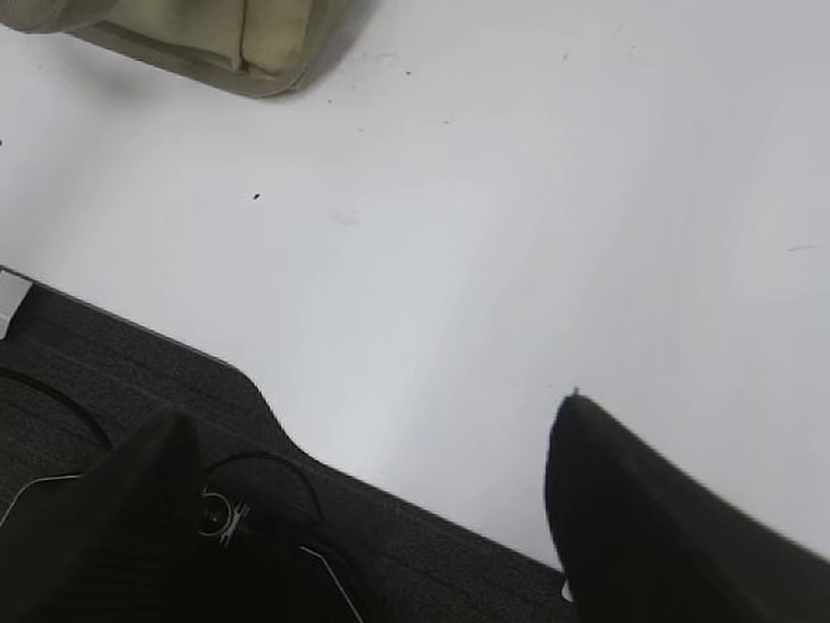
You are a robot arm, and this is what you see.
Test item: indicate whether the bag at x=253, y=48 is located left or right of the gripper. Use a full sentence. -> Horizontally, the bag at x=253, y=48 is offset from the gripper to the left.
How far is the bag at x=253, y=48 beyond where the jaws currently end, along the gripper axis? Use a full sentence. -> Moving straight along its axis, the tool tip reaches the level of the bag at x=253, y=48 after 11 in.
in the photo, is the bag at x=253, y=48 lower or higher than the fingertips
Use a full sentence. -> In the photo, the bag at x=253, y=48 appears higher than the fingertips.
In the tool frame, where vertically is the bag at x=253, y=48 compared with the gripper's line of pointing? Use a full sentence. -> The up/down move of the end effector in its own frame that lines it up with the bag at x=253, y=48 is 2 in up.
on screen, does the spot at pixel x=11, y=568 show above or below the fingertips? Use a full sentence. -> The spot at pixel x=11, y=568 appears below the fingertips in the photo.
